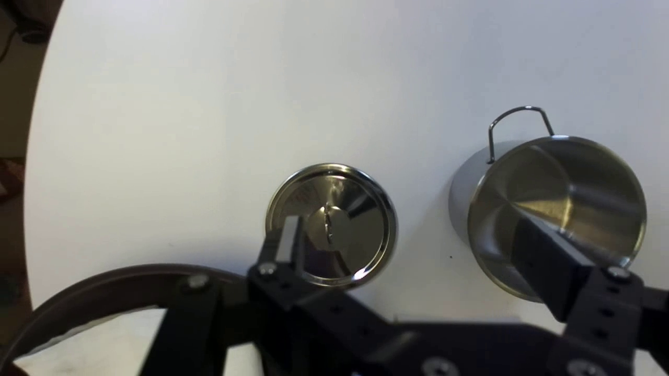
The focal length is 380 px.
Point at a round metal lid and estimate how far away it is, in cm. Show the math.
Location: (331, 194)
Endpoints: (295, 173), (375, 274)
Size in the image = √((375 − 295)² + (274 − 173)²) = 129 px
True size ≈ 9.9 cm
Depth = focal length × true size ÷ size in the image = 380 × 9.9 ÷ 129 = 29.2 cm
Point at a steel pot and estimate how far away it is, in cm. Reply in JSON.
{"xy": [554, 178], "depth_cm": 25.1}
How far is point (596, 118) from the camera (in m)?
0.27
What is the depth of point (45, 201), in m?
0.32
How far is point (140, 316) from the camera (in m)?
0.29
